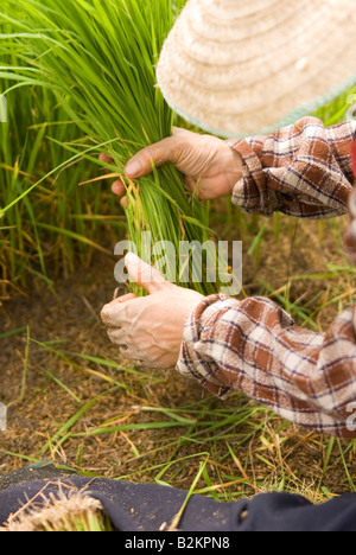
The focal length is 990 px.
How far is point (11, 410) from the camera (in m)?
1.363
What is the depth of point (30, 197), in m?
1.439
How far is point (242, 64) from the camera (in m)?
1.009
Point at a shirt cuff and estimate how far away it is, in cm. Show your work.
Pixel: (195, 342)
Edge pixels: (201, 384), (207, 297)
Apparent size = √((207 − 201)² + (384 − 297)²) = 87 px
Physical size ≈ 10.0 cm
Distance from the camera = focal length × physical size / apparent size = 990 × 10.0 / 87 = 113.8 cm
